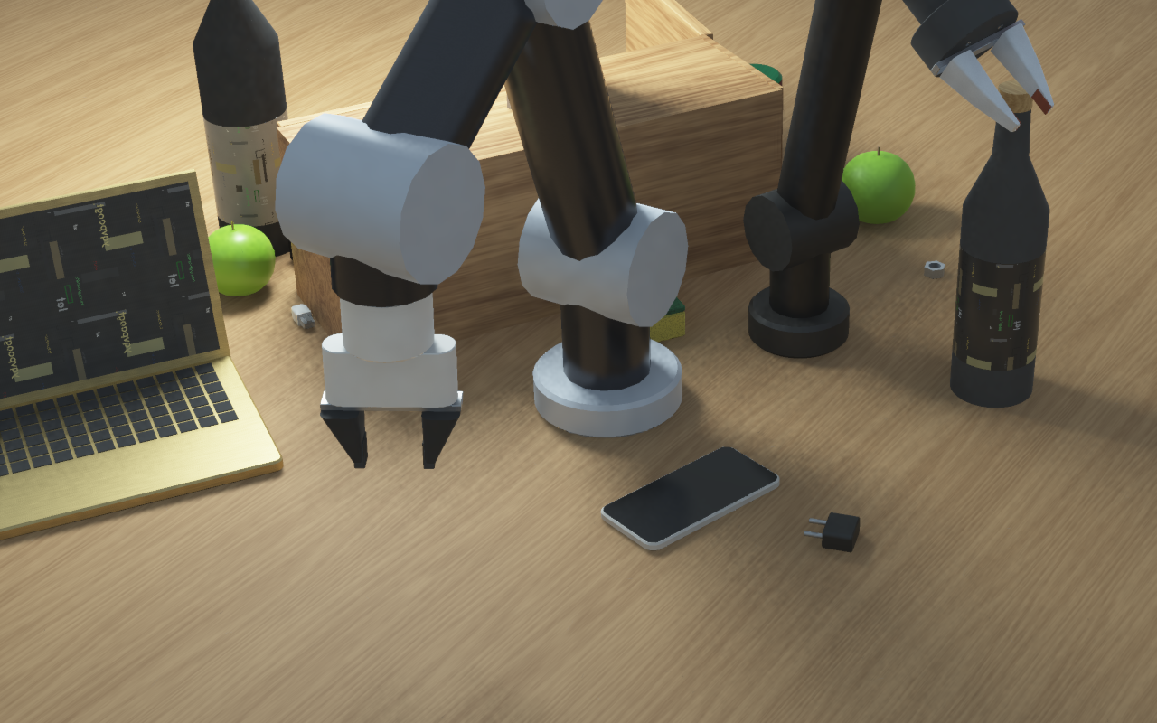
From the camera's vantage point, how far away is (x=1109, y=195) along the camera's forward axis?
2.17m

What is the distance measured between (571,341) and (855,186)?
0.46m

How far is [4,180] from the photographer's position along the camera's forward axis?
230.9 centimetres

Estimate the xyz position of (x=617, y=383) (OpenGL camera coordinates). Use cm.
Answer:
(3.6, -2.0, -179.3)

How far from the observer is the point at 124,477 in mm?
1744

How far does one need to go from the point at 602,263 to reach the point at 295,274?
1.475 feet

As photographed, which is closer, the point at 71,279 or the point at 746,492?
the point at 746,492

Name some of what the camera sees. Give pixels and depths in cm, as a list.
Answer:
- laptop (116, 358): 187.9 cm
- plug (303, 316): 198.0 cm

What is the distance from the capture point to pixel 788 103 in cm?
241.7

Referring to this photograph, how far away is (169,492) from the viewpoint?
172.9 cm

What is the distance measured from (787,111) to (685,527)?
2.882ft

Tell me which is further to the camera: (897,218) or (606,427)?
(897,218)

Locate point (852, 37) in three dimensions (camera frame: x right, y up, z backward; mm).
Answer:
(237, 280, -1702)

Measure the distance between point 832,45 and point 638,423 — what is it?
377mm

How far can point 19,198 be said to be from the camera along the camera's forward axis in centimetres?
226.6

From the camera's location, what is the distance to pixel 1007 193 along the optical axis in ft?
5.62

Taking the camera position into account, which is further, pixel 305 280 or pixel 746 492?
pixel 305 280

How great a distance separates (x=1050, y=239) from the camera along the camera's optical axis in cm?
208.8
